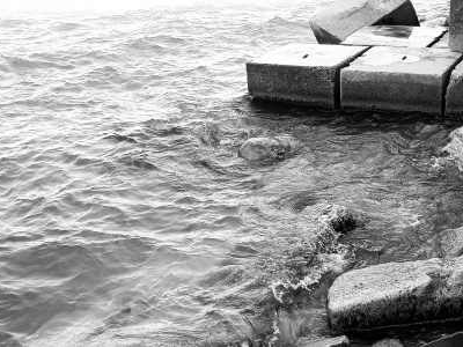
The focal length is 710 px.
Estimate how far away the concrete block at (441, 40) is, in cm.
935.2
